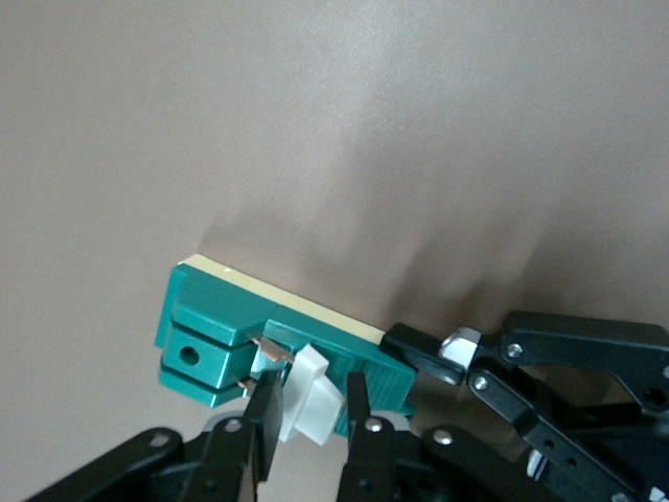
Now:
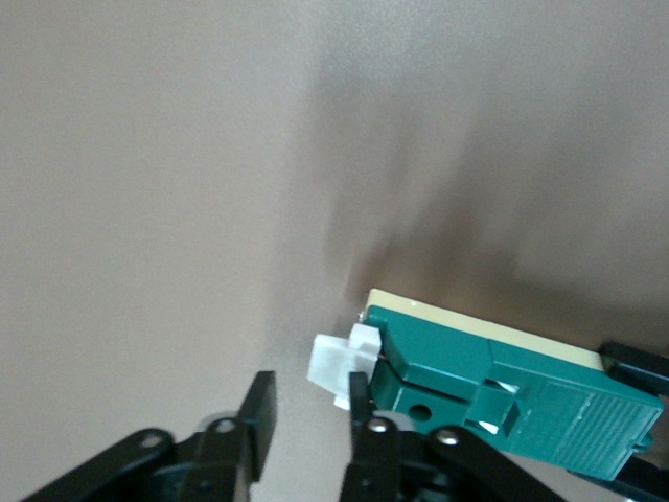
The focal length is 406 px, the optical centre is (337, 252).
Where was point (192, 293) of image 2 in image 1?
[46, 246]
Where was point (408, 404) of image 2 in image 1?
[179, 345]
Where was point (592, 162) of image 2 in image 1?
[375, 155]
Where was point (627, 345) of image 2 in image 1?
[412, 328]
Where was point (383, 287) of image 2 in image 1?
[205, 254]
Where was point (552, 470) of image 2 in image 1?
hidden
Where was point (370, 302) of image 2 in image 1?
[183, 261]
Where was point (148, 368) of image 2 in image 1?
[3, 319]
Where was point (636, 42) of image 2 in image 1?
[402, 56]
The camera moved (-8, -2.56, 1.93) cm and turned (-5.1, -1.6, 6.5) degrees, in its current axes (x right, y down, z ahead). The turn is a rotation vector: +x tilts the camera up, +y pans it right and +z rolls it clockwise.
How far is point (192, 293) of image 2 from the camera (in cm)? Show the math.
Match in image 1: (46, 246)
Lens distortion: small
Corrected for the turn = (46, 246) rotated by (5.1, 1.6, -6.5) degrees = (61, 242)
Parallax in x = 61 - 192 = -131 px
Pixels from centre = 61 - 337 = -276 px
Depth = (focal length × move right - pixels from centre × move ahead) / parallax = (406 × (-8) - (-276) × 1.93) / (-131) = (-3248 - (-532.68)) / (-131) = -2715.32 / (-131) = 20.7 cm
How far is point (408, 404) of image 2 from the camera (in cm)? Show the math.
Match in image 1: (179, 345)
Lens distortion: small
Corrected for the turn = (179, 345) rotated by (5.1, 1.6, -6.5) degrees = (204, 323)
Parallax in x = 204 - 408 = -204 px
Pixels from centre = 204 - 337 = -133 px
Depth = (focal length × move right - pixels from centre × move ahead) / parallax = (406 × (-8) - (-133) × 1.93) / (-204) = (-3248 - (-256.69)) / (-204) = -2991.31 / (-204) = 14.7 cm
